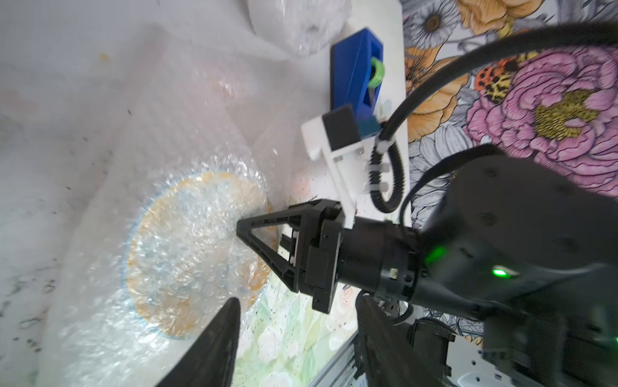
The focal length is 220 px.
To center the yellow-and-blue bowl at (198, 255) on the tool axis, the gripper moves 9.1 cm left and 4.6 cm down.
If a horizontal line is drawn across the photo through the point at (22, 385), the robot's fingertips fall above it.
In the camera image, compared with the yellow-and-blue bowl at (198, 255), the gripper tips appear lower.
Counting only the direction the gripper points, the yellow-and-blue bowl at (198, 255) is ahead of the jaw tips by 8.1 cm.
